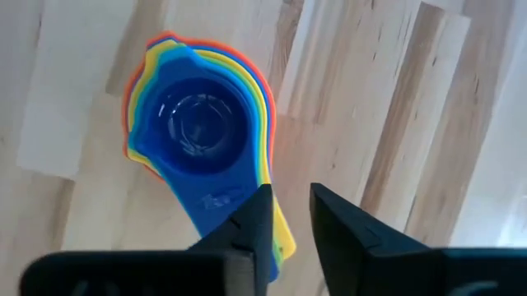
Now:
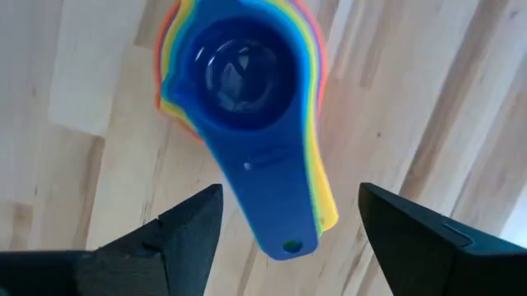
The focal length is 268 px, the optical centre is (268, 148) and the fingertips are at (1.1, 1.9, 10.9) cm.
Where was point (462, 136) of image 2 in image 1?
[406, 162]
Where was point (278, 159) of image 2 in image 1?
[235, 197]
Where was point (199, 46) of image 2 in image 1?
[161, 103]
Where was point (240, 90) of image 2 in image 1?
[199, 139]
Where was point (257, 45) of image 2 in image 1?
[213, 100]
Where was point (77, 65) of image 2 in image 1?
[47, 112]
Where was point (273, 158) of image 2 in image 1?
[230, 197]
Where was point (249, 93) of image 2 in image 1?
[207, 140]
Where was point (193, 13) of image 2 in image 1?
[156, 76]
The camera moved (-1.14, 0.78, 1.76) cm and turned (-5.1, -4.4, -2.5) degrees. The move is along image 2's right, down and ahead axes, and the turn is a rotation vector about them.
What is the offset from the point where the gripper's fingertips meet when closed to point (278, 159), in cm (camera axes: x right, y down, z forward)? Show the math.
Match in image 1: (235, 197)
Lens distortion: small
With the camera's turn undone = (235, 197) rotated by (5.1, 4.4, 2.5) degrees = (254, 171)
Disparity in x = 254 - 278 = -24 px
Pixels from centre = 254 - 268 = -14 px
Depth = (focal length * move right - pixels from centre * move ahead) / disparity = (268 * (-1.14) - (-14) * 1.76) / (-24) = (-305.52 - (-24.64)) / (-24) = -280.88 / (-24) = 11.7 cm
Right of the camera = (x - centre x) * depth / focal length = (278 - 268) * 11.7 / 268 = 0.4 cm
Down from the camera = (y - centre y) * depth / focal length = (159 - 148) * 11.7 / 268 = 0.5 cm
Offset = (right, down, depth) - fingertips = (0.4, 0.5, 11.7) - (1.1, 1.9, 10.9) = (-0.7, -1.4, 0.8) cm
Between the fingers? maybe
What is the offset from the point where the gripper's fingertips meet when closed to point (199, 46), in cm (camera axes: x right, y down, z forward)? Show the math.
Match in image 1: (161, 103)
Lens distortion: small
With the camera's turn undone = (161, 103) rotated by (5.1, 4.4, 2.5) degrees = (185, 75)
Disparity in y = 75 - 46 = 29 px
Pixels from centre = 75 - 148 = -73 px
Depth = (focal length * move down - pixels from centre * move ahead) / disparity = (268 * 0.78 - (-73) * 1.76) / 29 = (209.04 - (-128.48)) / 29 = 337.52 / 29 = 11.6 cm
Right of the camera = (x - centre x) * depth / focal length = (199 - 268) * 11.6 / 268 = -3.0 cm
Down from the camera = (y - centre y) * depth / focal length = (46 - 148) * 11.6 / 268 = -4.4 cm
Offset = (right, down, depth) - fingertips = (-3.0, -4.4, 11.6) - (1.1, 1.9, 10.9) = (-4.1, -6.3, 0.7) cm
Between the fingers? no
